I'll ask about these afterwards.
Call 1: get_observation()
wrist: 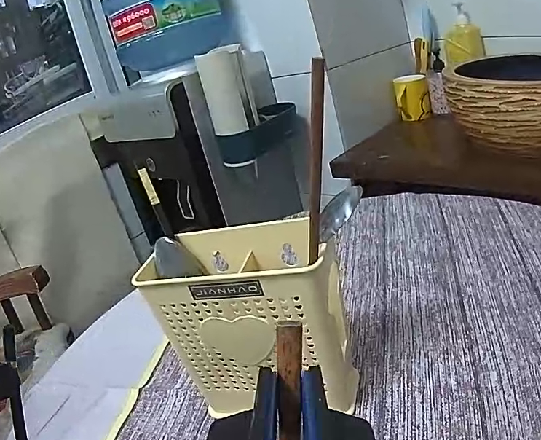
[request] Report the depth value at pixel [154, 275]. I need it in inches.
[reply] Its depth is about 13.2 inches.
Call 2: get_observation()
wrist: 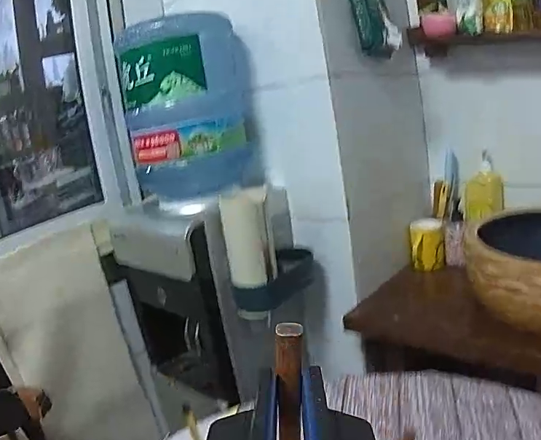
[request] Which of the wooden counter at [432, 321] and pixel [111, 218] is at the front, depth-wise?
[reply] The closer one is the wooden counter at [432, 321].
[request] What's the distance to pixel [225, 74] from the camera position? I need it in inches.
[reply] It's about 34.6 inches away.
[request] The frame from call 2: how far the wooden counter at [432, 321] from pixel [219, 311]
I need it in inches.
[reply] It comes to 16.5 inches.
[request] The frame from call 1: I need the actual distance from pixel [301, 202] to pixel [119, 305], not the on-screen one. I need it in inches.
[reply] I'd say 24.9 inches.
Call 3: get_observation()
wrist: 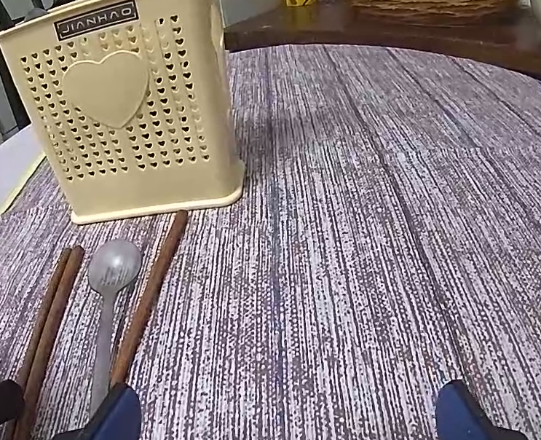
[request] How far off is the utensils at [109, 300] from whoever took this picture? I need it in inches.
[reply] Looks like 9.5 inches.
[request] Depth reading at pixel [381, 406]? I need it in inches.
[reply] Depth: 6.6 inches.
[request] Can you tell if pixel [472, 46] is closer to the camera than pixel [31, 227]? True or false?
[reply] false
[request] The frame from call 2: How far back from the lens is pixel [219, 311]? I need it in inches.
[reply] Looks like 34.4 inches.
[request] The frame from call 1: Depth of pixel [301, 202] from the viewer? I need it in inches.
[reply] That's 44.7 inches.
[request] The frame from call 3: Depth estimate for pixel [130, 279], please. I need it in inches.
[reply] I'd say 9.9 inches.
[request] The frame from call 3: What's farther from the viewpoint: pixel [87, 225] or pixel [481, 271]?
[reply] Pixel [87, 225] is farther.
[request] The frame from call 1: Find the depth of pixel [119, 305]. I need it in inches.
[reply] Somewhere near 23.5 inches.
